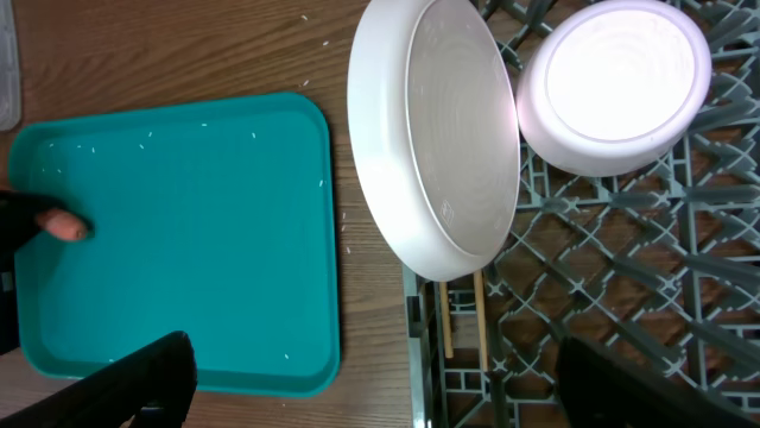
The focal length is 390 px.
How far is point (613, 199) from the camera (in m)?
0.306
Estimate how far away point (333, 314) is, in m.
0.380
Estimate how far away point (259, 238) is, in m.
0.401
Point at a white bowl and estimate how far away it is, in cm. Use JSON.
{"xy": [613, 85], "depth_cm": 23.4}
